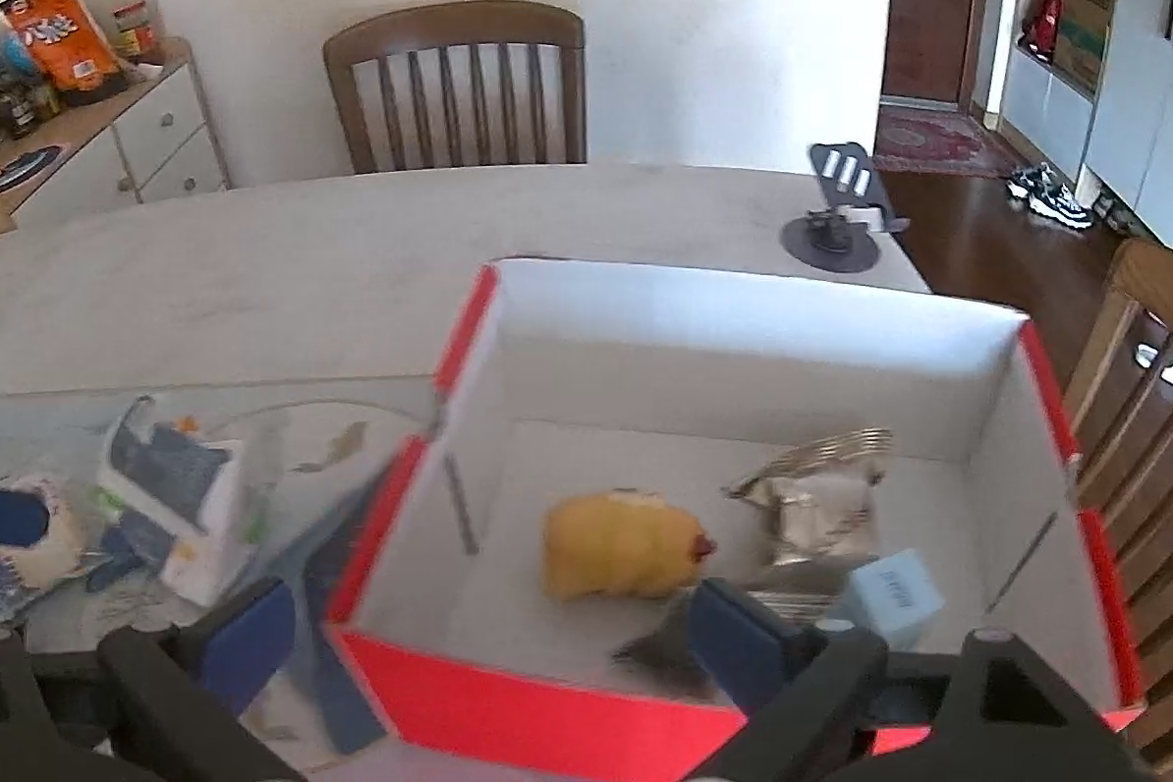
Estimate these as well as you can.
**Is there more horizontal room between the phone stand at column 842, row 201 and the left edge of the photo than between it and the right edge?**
yes

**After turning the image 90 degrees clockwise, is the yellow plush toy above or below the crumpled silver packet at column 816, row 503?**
above

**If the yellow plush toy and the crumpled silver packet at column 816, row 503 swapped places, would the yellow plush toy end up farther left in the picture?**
no

